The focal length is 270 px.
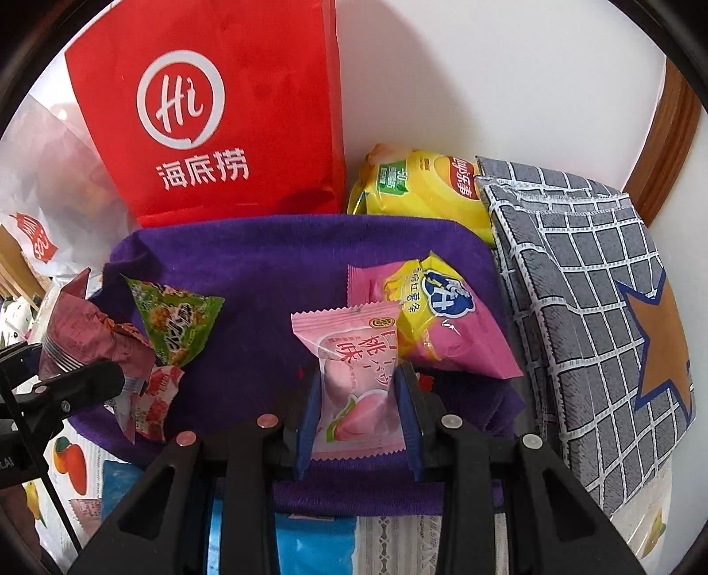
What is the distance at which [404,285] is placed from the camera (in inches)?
5.78

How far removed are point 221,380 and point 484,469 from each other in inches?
6.91

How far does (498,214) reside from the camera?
18.0cm

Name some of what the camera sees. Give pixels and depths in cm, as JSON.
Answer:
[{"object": "yellow chip bag", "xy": [421, 190], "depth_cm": 22.2}, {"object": "grey checked cloth", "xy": [589, 283], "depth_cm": 18.7}, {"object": "yellow packet", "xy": [438, 310], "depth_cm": 13.7}, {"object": "pale pink peach candy packet", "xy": [354, 367], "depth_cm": 10.8}, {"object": "red paper bag", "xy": [213, 115], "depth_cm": 13.6}, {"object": "bright pink packet", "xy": [478, 350], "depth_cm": 12.8}]

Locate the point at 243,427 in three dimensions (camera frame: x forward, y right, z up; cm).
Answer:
(7.1, -3.5, -3.8)

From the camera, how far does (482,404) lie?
133 millimetres

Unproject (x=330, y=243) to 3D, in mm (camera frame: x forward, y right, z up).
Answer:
(222, -25, 47)

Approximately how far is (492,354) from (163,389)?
206 millimetres

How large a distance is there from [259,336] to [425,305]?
0.402ft

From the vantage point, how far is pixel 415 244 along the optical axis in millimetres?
213

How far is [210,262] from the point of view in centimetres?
22.6

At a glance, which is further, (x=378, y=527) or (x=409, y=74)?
(x=409, y=74)

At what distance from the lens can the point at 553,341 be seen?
13.4 cm

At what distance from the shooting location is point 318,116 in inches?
5.66

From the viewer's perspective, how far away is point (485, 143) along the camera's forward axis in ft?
0.857

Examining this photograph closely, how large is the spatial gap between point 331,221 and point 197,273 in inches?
5.27

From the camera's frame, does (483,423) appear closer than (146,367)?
No

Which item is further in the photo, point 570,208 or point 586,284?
point 570,208
